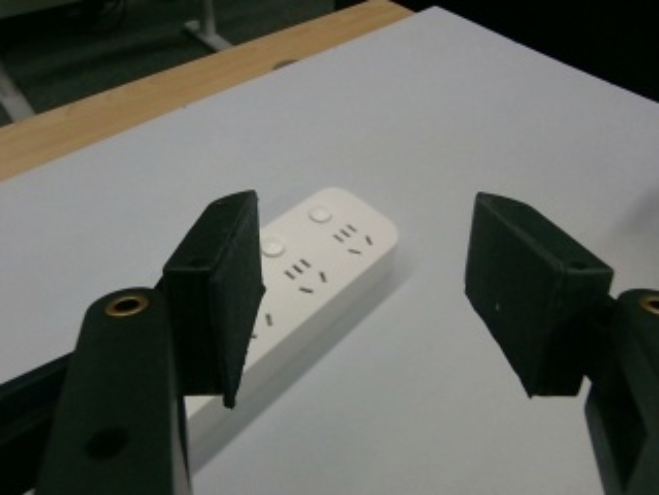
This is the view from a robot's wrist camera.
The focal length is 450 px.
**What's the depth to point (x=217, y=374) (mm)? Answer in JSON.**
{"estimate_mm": 82}

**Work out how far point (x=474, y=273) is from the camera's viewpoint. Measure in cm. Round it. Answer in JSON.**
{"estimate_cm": 11}

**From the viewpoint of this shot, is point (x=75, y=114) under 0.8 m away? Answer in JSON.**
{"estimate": true}

